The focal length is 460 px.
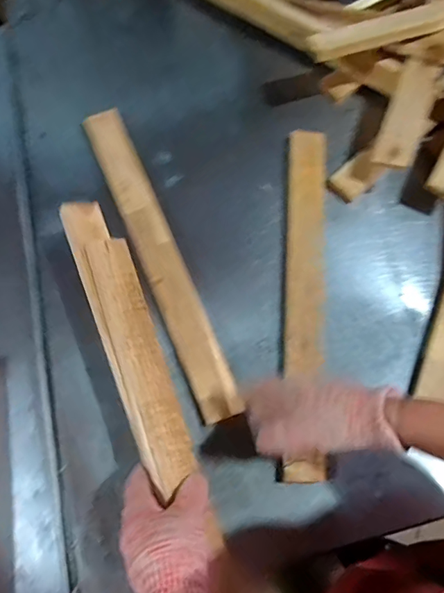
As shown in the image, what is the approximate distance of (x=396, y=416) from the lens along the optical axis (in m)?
0.415

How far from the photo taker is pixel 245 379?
23.17 inches

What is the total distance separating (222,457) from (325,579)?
0.716m

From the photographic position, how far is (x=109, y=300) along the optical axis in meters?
0.545

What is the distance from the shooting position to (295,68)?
0.763 metres

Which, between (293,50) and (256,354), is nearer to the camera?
(256,354)

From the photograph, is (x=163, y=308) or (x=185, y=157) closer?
(x=163, y=308)

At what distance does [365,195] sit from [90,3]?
622mm

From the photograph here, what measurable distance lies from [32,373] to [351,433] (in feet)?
1.348

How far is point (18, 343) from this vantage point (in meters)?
0.618

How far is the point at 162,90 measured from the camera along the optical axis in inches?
30.83

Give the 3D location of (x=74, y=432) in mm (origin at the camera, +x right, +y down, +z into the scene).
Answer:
(-186, 171, 578)

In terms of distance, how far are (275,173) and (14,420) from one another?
0.507 m

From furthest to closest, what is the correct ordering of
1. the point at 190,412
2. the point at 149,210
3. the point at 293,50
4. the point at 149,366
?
1. the point at 293,50
2. the point at 149,210
3. the point at 190,412
4. the point at 149,366

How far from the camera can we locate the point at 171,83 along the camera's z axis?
788 millimetres

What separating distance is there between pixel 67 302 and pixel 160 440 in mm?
245

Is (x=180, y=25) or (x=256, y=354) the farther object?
(x=180, y=25)

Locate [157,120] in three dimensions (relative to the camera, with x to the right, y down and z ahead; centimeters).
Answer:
(-10.6, -28.8, 75.0)

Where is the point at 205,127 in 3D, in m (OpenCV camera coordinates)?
(-0.027, -0.276, 0.748)

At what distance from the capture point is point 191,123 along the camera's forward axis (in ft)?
2.465

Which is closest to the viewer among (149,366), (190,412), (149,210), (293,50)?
(149,366)

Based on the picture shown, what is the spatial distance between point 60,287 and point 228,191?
286 mm

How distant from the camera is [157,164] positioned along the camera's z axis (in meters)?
0.714
